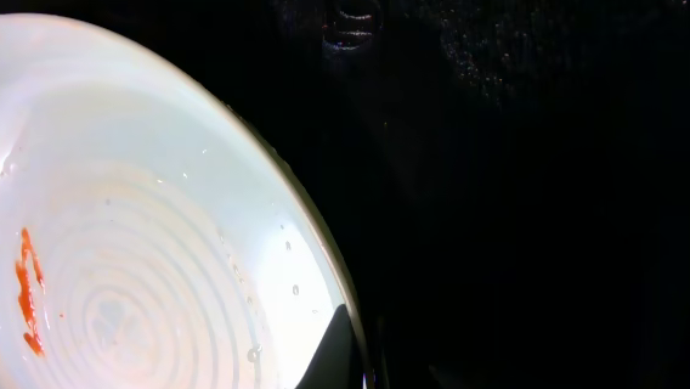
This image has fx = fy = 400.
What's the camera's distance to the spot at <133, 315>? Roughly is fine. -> 0.12 m.
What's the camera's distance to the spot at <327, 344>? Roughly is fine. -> 0.07 m.
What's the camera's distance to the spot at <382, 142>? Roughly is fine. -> 0.09 m.
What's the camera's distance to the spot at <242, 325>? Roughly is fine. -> 0.11 m.
